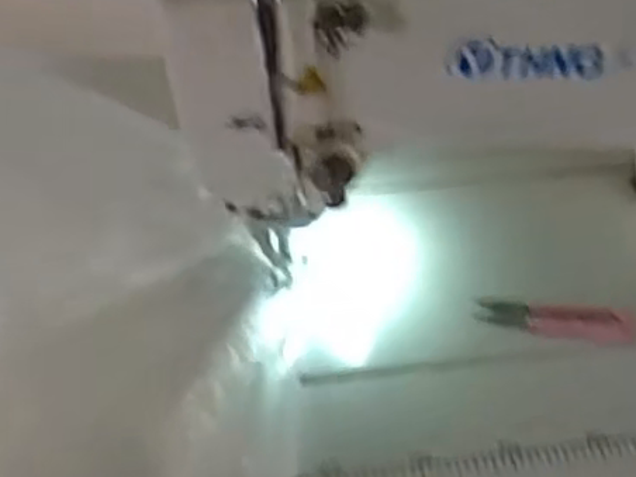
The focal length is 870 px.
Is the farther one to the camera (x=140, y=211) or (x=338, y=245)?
(x=338, y=245)

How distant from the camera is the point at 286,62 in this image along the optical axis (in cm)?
44.4

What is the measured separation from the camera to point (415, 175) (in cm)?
66.6

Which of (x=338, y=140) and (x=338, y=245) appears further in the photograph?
(x=338, y=245)

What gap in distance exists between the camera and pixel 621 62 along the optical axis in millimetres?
444

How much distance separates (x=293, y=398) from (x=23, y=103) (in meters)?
0.335

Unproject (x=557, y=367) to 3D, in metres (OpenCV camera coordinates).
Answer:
(0.153, 0.082, 0.539)

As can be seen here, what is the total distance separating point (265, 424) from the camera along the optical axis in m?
0.496

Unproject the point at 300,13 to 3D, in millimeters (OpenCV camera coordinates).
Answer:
(-7, -110, 426)

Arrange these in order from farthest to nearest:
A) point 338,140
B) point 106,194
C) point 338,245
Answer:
point 338,245 → point 106,194 → point 338,140

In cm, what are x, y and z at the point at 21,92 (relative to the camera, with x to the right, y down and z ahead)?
(-22.2, -11.2, 69.8)

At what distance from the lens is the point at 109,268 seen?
55.1 centimetres

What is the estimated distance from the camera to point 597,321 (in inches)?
21.27

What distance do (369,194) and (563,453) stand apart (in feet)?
0.863

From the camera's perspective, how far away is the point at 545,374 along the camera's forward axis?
1.776 feet

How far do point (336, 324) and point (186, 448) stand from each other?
0.714ft

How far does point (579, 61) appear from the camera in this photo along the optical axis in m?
0.441

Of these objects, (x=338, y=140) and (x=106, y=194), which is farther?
(x=106, y=194)

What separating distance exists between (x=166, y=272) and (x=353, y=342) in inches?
6.22

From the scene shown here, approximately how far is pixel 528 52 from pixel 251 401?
0.802 feet

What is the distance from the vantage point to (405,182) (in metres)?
0.664

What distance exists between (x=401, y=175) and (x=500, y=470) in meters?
0.263

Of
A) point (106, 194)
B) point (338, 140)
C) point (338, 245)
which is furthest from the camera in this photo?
point (338, 245)
